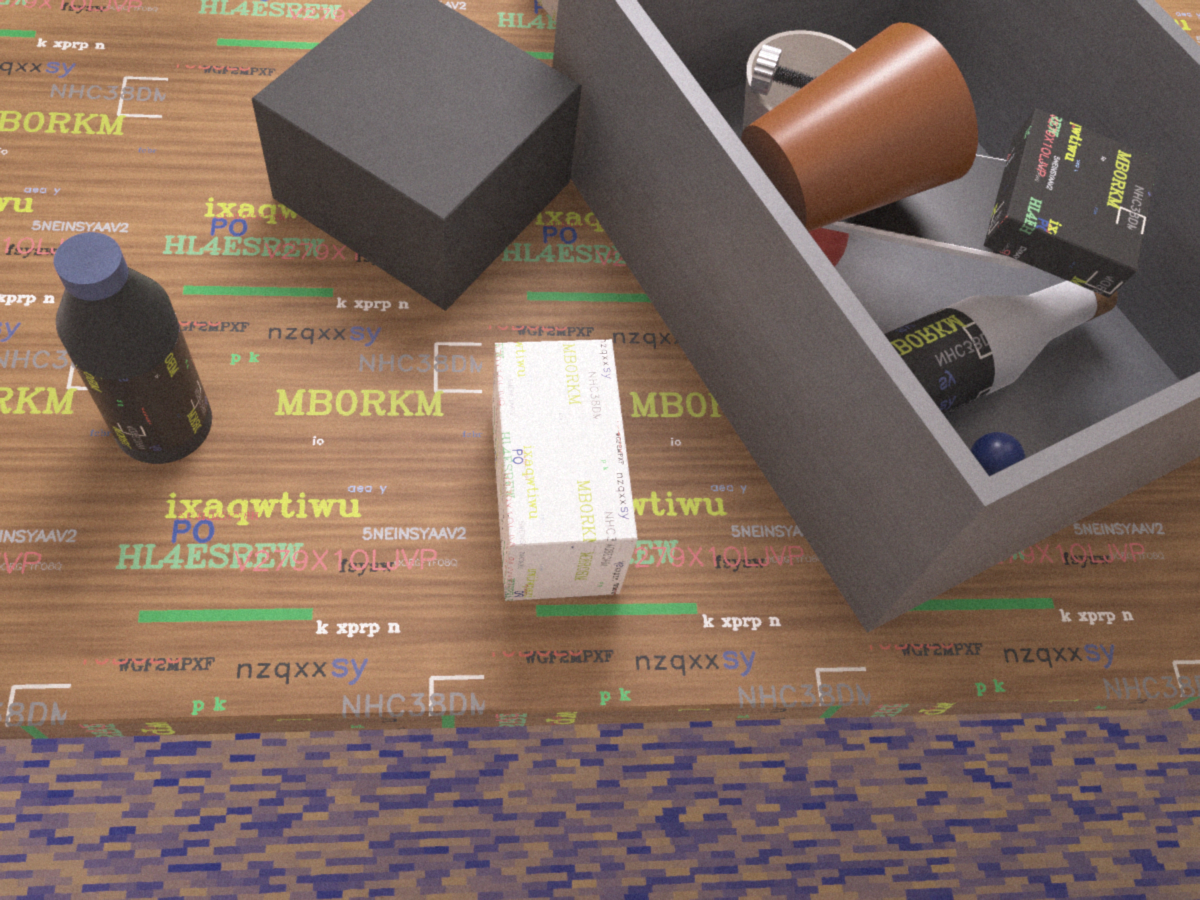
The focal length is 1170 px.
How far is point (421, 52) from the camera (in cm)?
71.4
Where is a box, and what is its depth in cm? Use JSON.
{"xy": [561, 470], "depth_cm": 60.4}
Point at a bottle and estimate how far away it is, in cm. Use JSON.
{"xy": [130, 351], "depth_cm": 57.1}
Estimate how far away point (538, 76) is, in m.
0.715
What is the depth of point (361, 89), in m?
0.695
